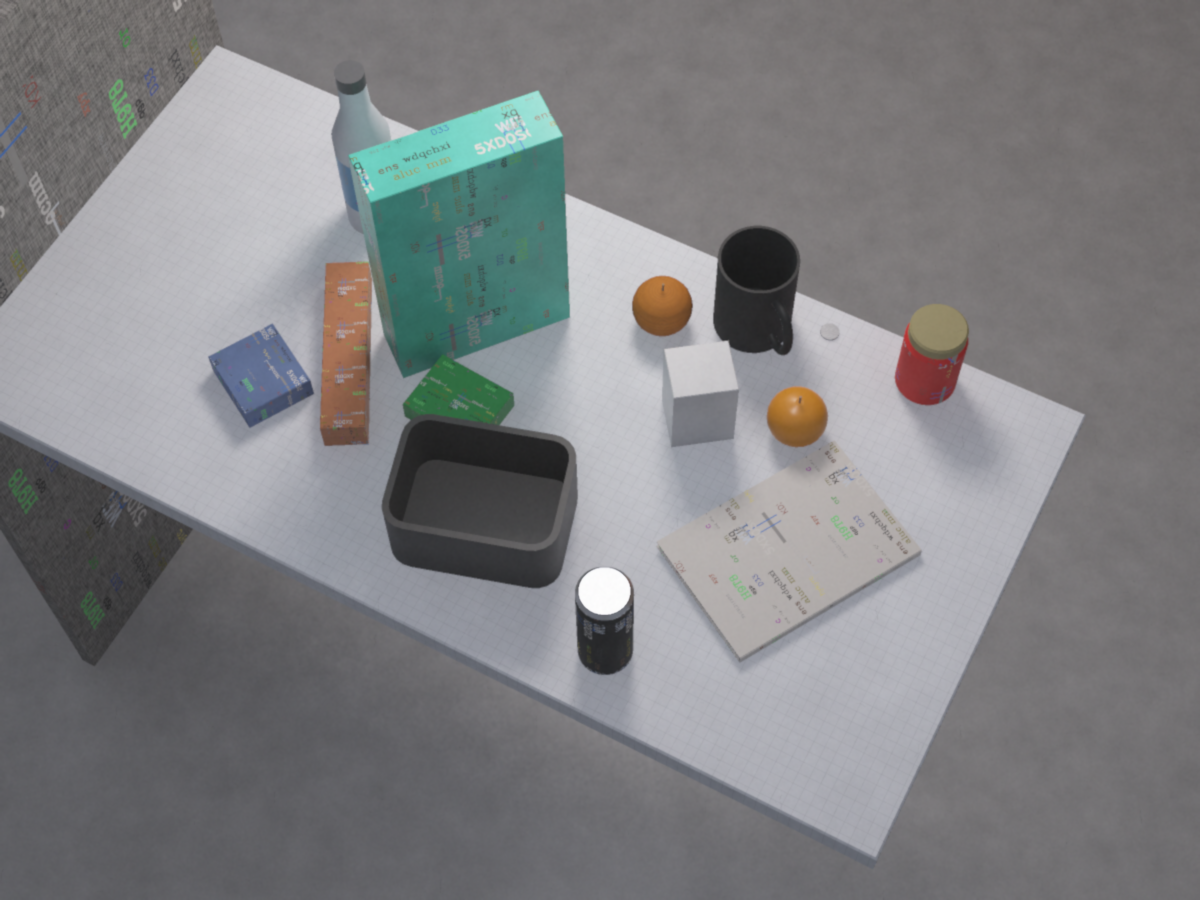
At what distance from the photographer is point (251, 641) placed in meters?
2.567

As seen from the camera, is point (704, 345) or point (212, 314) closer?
point (704, 345)

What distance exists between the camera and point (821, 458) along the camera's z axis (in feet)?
6.148

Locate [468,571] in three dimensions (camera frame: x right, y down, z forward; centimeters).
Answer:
(-12.7, 11.8, 181.3)

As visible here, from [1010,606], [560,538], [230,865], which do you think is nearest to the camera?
[560,538]

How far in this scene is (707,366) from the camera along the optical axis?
1.827 m

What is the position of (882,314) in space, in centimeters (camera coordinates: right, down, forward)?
(42.5, -20.4, 282.2)

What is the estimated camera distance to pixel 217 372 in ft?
6.279

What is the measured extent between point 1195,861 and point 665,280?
1.099m

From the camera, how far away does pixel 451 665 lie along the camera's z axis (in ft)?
8.355

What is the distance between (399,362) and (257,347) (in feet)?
0.484

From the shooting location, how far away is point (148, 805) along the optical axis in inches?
96.57

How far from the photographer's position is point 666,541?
183.0 centimetres

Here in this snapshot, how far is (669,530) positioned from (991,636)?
870 mm

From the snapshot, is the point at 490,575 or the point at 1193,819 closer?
the point at 490,575

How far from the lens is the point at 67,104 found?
76.42 inches

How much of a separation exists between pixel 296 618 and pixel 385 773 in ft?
0.859
